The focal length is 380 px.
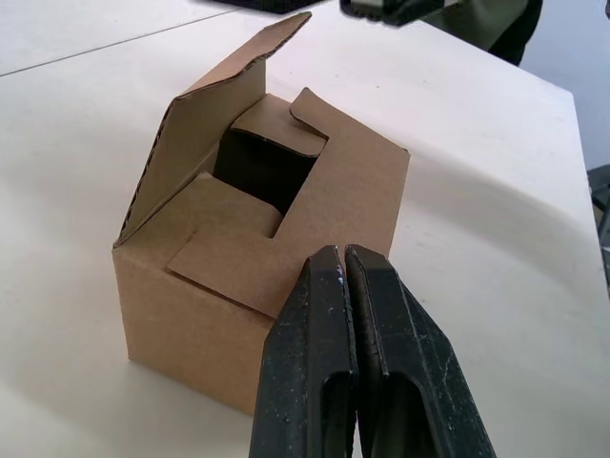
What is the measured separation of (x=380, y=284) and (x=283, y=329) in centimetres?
2.1

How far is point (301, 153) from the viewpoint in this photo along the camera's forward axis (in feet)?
0.445

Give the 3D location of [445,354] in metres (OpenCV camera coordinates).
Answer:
(0.023, 0.021, 0.062)

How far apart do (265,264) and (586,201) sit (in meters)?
0.356

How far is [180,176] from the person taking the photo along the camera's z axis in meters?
0.107

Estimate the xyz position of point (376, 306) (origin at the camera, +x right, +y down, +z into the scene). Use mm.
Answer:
(13, 14, 67)

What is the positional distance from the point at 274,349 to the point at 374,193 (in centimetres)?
8.3

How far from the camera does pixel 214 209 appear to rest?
0.107 m

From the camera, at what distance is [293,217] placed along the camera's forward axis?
114 mm

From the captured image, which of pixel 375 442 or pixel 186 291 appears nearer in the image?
pixel 375 442

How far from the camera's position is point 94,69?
10.58 inches

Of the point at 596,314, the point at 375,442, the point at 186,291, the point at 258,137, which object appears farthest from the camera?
the point at 596,314

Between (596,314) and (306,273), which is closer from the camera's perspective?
(306,273)

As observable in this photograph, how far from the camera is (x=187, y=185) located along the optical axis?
0.112 metres

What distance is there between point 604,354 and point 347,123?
0.673 feet

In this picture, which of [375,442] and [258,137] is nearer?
[375,442]

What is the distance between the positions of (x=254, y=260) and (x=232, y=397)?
0.182ft

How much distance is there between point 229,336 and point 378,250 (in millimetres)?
51

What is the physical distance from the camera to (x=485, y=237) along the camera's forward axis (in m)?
0.262

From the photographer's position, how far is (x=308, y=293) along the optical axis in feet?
0.239

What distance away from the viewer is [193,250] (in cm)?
9.6

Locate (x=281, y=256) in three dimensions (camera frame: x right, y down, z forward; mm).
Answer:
(-7, 8, 103)

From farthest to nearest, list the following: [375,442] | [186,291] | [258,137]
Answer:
[258,137] → [186,291] → [375,442]
